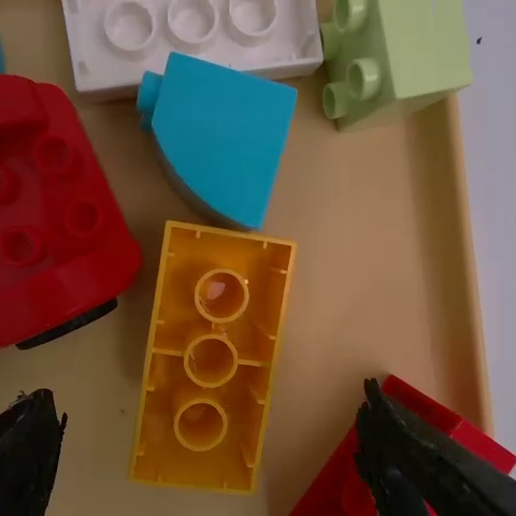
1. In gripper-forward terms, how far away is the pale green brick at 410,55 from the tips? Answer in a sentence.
Along the gripper's pointing direction, the pale green brick at 410,55 lies ahead of the fingertips by 3.8 centimetres.
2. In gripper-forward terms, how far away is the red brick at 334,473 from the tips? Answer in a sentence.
Along the gripper's pointing direction, the red brick at 334,473 lies ahead of the fingertips by 1.6 centimetres.
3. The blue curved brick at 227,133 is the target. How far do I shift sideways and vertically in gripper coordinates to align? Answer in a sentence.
In the tool frame, pointing the fingers straight at the blue curved brick at 227,133 calls for a shift of 0.5 centimetres right and 5.7 centimetres up.
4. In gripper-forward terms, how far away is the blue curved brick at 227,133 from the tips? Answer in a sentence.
Along the gripper's pointing direction, the blue curved brick at 227,133 lies ahead of the fingertips by 2.8 centimetres.
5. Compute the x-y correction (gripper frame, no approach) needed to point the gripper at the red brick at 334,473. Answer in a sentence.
To line the gripper up with the red brick at 334,473 in its own frame, it should move 3.9 centimetres right and 4.1 centimetres down.
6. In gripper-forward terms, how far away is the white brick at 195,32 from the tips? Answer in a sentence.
Along the gripper's pointing direction, the white brick at 195,32 lies ahead of the fingertips by 5.8 centimetres.
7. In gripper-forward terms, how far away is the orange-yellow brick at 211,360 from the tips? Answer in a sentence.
Along the gripper's pointing direction, the orange-yellow brick at 211,360 lies ahead of the fingertips by 1.7 centimetres.
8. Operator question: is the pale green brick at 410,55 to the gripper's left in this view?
No.
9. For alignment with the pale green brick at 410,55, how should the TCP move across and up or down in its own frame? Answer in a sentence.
To center the pale green brick at 410,55 on the tool axis, the gripper moves 4.7 centimetres right and 7.3 centimetres up.
